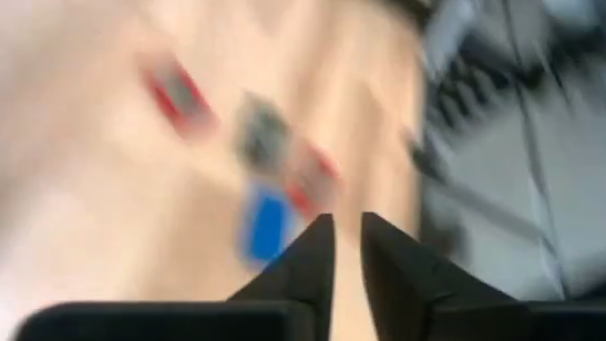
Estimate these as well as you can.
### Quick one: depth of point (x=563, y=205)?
Roughly 232.2 centimeters from the viewpoint.

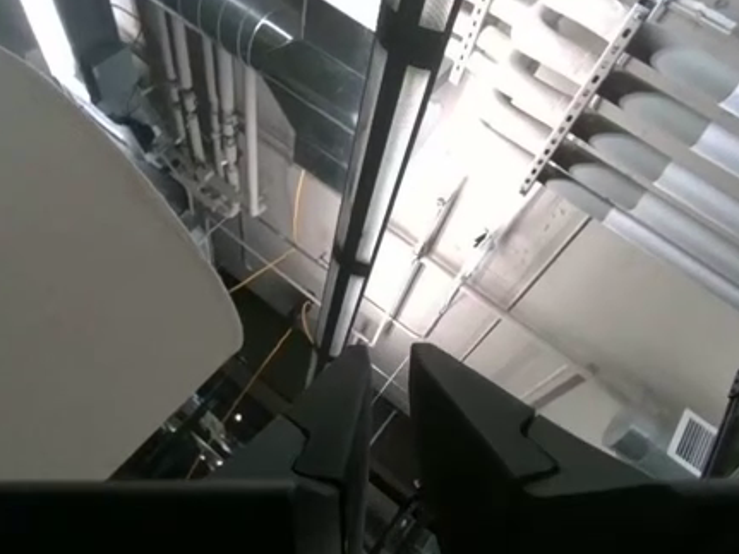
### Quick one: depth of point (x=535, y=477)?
Roughly 5.9 centimeters from the viewpoint.

